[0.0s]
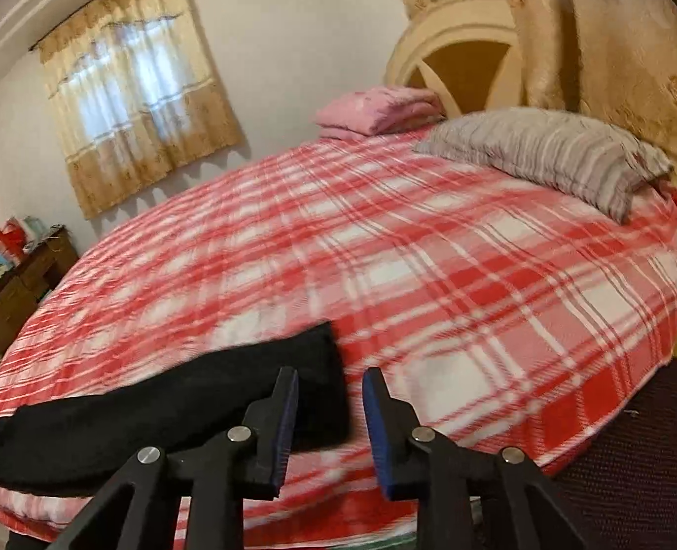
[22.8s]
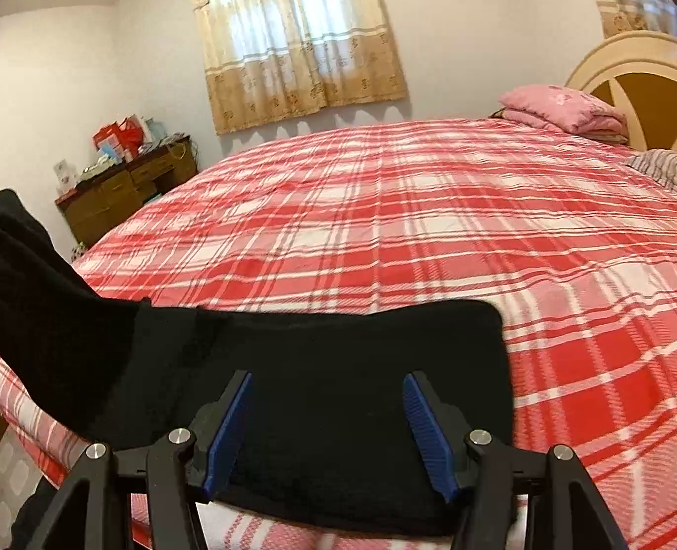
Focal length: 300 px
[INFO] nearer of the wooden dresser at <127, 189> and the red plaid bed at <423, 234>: The red plaid bed
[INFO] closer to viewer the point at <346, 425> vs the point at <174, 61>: The point at <346, 425>
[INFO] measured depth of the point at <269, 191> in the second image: 0.599 m
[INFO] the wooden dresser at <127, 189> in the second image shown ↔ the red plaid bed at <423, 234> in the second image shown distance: 2.063 m
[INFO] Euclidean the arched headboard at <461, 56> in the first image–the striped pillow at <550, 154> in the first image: 0.765 m
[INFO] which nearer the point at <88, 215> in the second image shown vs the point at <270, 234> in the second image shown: The point at <270, 234> in the second image shown
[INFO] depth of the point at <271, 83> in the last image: 1.957 m
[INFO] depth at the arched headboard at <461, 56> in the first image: 0.863 m
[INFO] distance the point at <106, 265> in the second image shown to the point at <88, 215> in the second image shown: 1.667 m
